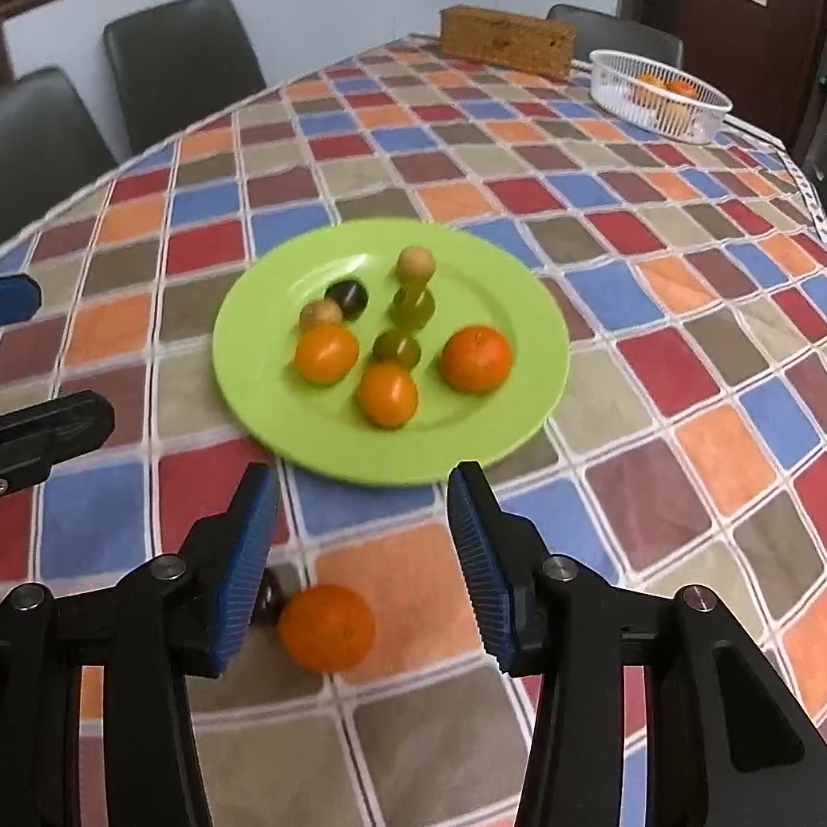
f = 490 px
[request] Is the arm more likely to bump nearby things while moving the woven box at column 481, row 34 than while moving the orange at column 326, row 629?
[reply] Yes
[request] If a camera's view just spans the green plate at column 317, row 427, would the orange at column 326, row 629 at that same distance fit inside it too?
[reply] Yes
